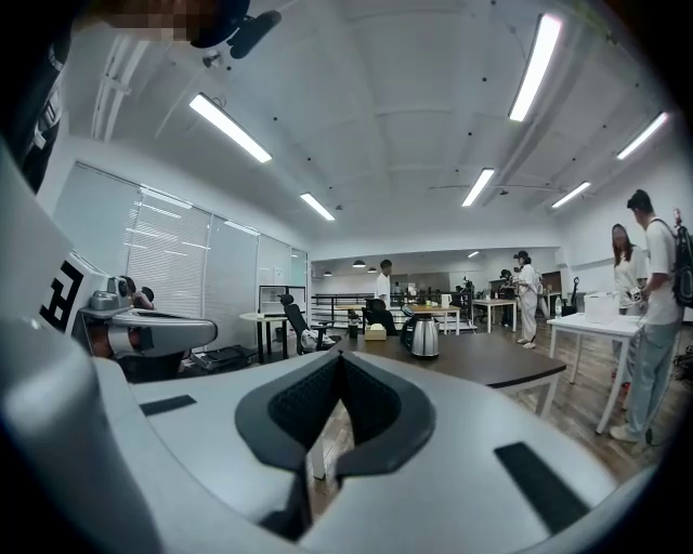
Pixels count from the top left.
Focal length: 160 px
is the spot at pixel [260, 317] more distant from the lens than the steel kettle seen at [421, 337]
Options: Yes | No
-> Yes
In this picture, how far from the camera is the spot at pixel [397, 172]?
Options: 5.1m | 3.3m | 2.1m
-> 3.3m
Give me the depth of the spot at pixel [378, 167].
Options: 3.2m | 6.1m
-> 3.2m
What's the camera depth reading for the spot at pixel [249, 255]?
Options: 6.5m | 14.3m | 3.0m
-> 3.0m
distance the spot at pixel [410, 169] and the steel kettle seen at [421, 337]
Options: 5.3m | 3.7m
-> 3.7m
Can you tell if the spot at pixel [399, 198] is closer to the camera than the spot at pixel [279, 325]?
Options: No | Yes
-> No
